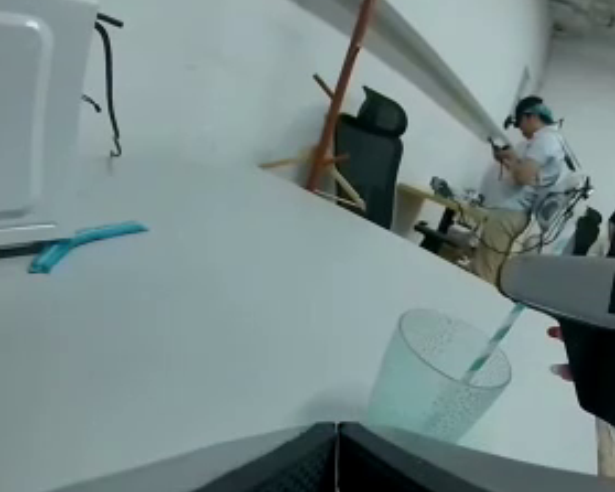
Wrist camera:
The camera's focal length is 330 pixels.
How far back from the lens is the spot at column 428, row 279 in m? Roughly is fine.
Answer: 0.57
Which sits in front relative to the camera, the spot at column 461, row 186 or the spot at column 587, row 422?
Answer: spot at column 587, row 422
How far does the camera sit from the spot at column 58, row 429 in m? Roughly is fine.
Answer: 0.16
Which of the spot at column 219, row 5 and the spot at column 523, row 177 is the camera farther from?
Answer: spot at column 523, row 177
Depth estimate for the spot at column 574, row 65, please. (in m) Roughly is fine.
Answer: 3.03
